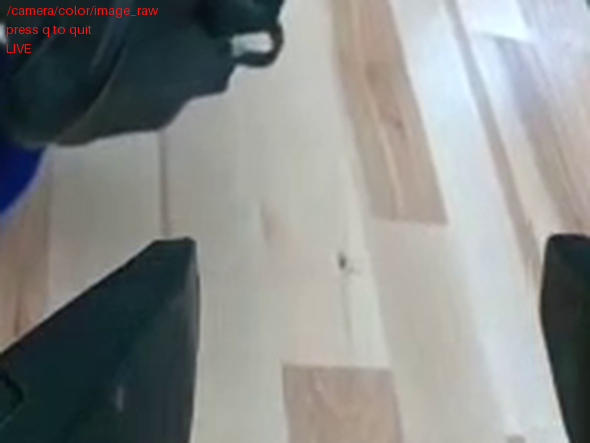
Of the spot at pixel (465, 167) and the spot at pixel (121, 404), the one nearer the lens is the spot at pixel (121, 404).
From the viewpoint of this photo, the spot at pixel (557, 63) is 57.5 cm away.
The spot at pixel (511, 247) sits 47.2 cm from the camera.
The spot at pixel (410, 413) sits 39.8 cm from the camera.
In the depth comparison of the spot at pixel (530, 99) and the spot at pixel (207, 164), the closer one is the spot at pixel (207, 164).
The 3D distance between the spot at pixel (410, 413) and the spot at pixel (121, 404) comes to 33.6 cm.
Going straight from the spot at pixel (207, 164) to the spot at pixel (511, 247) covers 14.8 cm.
